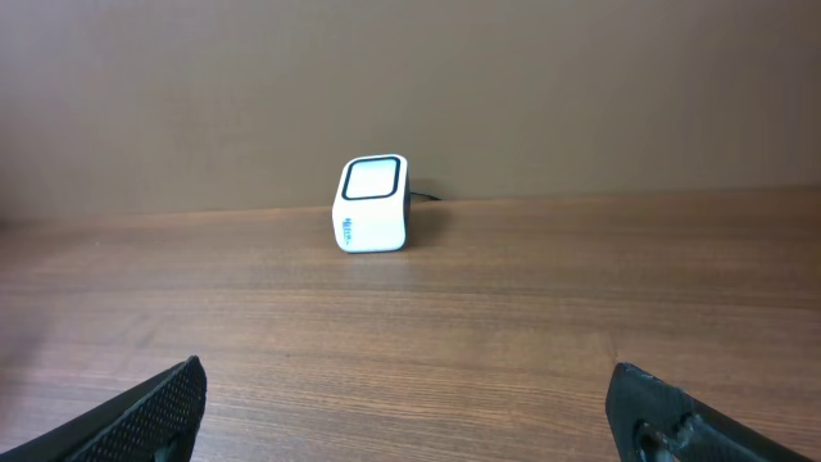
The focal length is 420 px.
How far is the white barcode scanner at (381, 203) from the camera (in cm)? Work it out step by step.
Physical size ≈ 9.3 cm
Opposite edges: (334, 203), (408, 203)
Size in pixels = 408 − 334 = 74 px
Depth = focal length × physical size / size in pixels = 420 × 9.3 / 74 = 52.8 cm
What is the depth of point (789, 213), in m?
0.469
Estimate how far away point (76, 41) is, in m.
0.631
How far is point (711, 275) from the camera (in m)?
0.392
